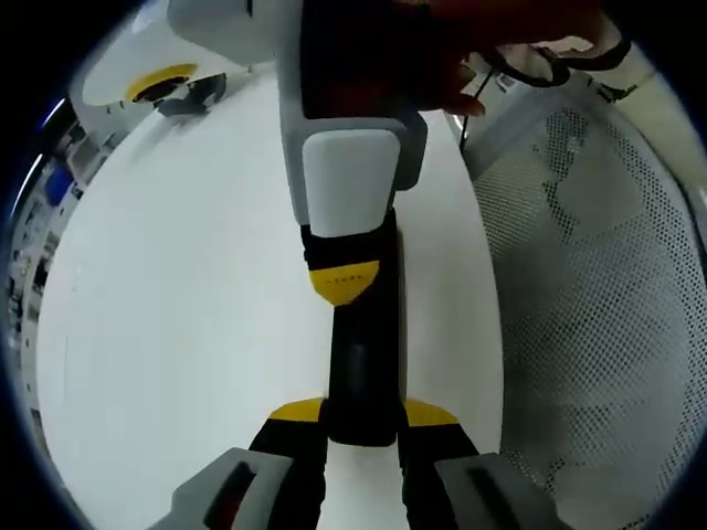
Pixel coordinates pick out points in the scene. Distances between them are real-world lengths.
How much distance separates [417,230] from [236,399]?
0.573ft

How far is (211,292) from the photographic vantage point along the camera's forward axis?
0.15 meters

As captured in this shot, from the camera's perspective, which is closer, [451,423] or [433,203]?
[451,423]

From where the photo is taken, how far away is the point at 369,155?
41mm

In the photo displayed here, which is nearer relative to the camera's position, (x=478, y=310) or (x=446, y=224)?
(x=478, y=310)

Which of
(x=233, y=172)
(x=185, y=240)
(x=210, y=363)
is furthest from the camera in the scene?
(x=233, y=172)

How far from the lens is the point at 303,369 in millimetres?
132

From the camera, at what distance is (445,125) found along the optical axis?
0.23 metres

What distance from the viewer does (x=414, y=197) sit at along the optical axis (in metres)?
0.18

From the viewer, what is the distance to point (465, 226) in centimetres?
17.1

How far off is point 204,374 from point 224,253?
96 mm

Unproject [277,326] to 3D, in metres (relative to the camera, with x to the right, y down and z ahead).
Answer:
(-0.056, 0.028, 0.142)

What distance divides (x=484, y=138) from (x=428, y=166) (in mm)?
75

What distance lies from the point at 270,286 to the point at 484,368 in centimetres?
15.4

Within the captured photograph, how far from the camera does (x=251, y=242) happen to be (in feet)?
0.55

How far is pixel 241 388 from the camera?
0.413 feet

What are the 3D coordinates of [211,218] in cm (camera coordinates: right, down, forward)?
(-14.3, -6.0, 17.9)
